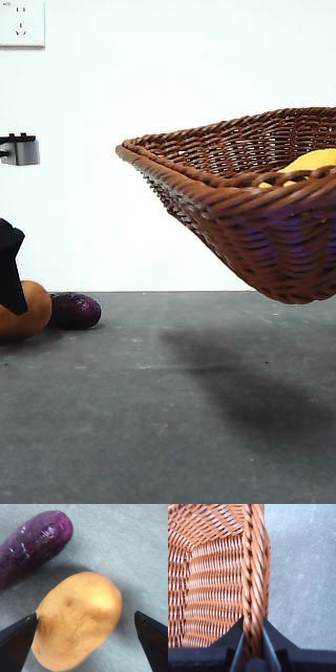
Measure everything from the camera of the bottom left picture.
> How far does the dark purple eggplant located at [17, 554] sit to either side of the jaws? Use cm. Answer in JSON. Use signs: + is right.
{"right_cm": -7}
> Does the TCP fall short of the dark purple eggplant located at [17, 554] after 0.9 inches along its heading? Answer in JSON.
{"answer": true}
